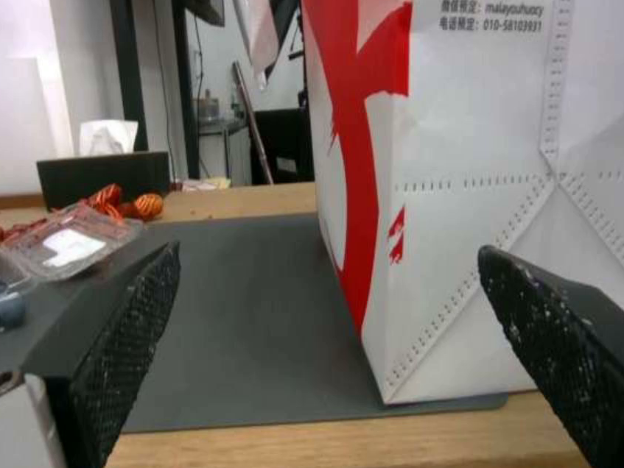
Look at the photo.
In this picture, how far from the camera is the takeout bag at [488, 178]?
It's about 18.3cm away.
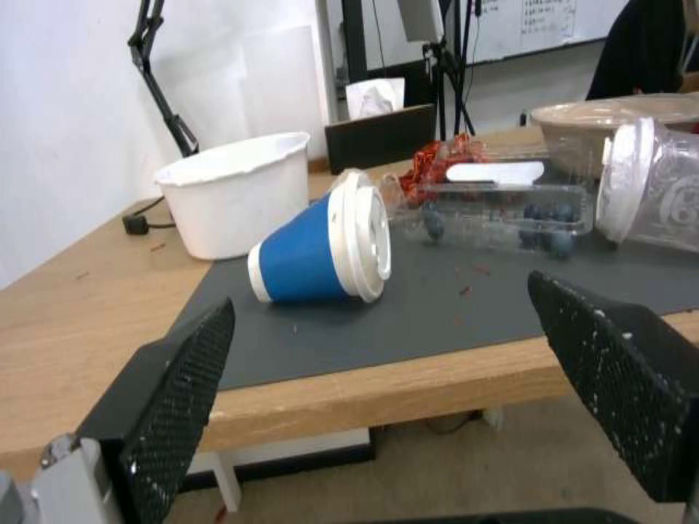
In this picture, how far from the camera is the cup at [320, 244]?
It's about 29.2cm away.
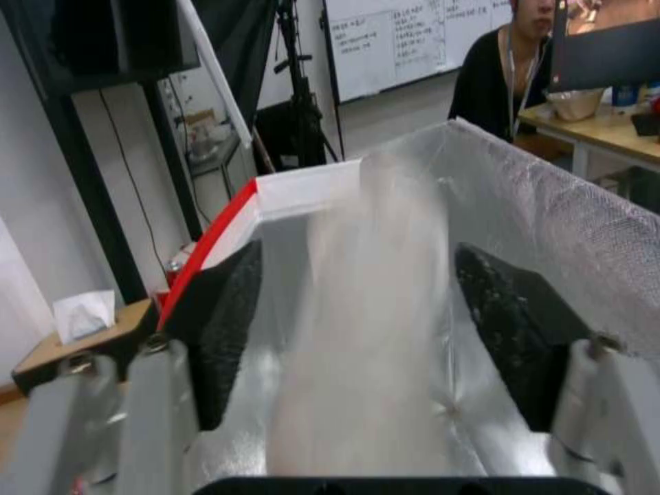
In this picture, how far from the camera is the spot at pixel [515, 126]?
It's about 134.3cm away.
